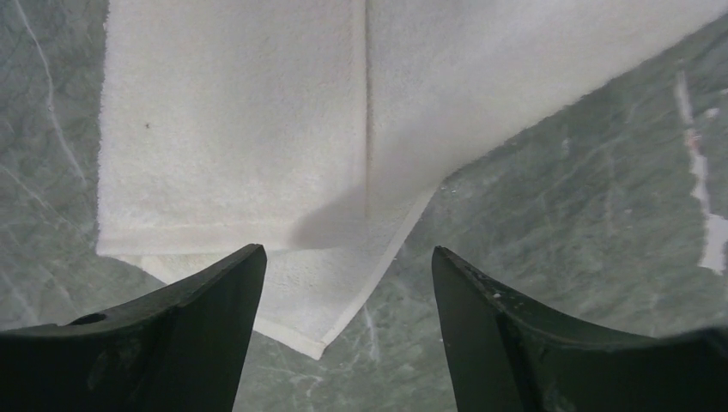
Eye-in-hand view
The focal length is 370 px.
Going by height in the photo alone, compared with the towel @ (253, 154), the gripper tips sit lower.
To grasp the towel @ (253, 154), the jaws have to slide left.
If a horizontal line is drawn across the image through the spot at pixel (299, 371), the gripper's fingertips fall above it.
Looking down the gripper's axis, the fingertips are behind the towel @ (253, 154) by 6 cm.
